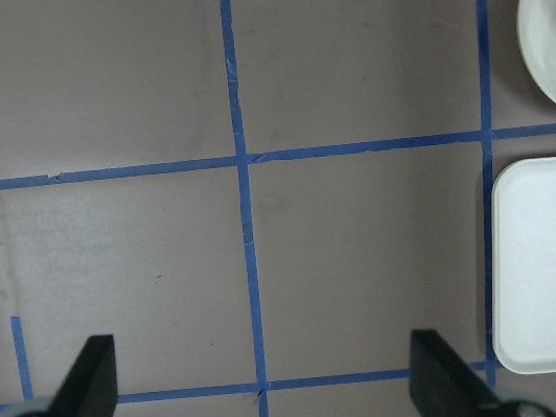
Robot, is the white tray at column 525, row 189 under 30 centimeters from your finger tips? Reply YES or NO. NO
